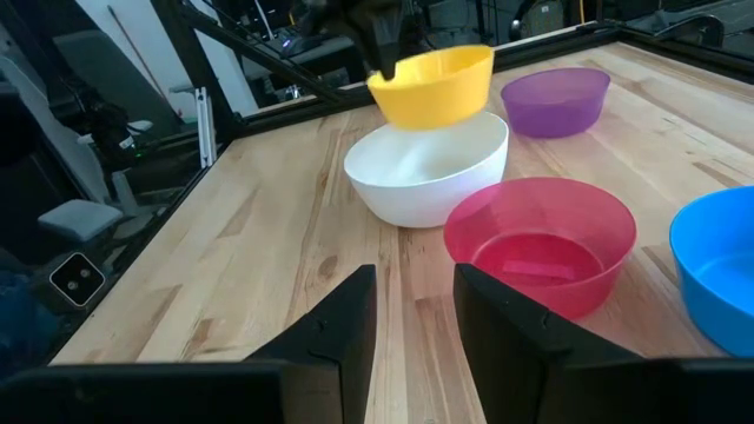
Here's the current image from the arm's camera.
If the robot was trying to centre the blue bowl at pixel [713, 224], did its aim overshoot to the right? no
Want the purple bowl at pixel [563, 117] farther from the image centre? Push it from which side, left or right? left
